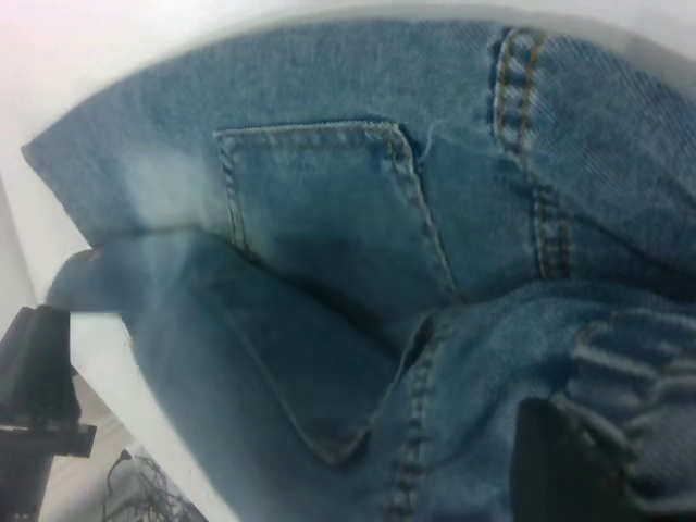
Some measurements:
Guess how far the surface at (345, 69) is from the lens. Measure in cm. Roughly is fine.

19 cm

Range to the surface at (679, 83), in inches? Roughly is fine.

5 in

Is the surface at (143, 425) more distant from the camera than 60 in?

nope

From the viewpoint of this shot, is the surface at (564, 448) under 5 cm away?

nope

